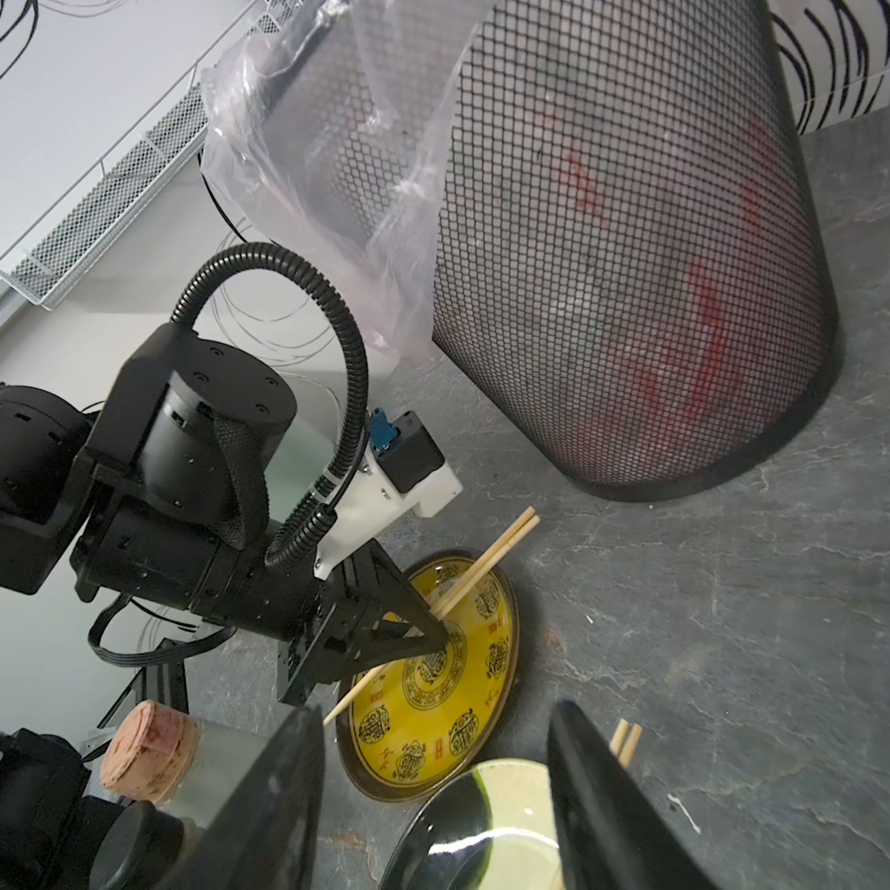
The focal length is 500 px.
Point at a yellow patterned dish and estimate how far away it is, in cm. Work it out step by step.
Position in the image: (420, 721)
Endpoints: (355, 784), (517, 633)
Span in pixels = √((517 - 355)² + (784 - 633)²) = 221 px
True span ≈ 12.8 cm
Depth = focal length · true span / span in pixels = 500 · 12.8 / 221 = 29.0 cm
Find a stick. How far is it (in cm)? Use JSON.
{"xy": [469, 579], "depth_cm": 32.3}
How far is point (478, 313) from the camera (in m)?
0.221
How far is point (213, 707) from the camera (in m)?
0.492
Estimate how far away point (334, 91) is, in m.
0.157
